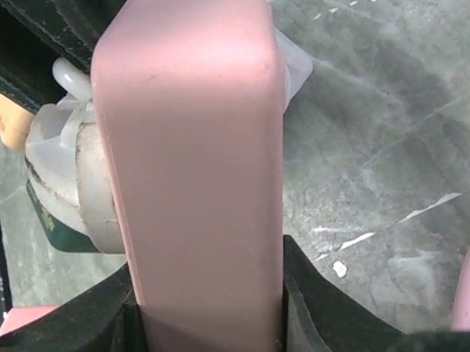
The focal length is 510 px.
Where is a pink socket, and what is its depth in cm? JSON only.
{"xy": [190, 137], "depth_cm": 7.4}
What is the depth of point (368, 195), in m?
0.23
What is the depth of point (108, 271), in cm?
32.2
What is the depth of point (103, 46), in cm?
7.1
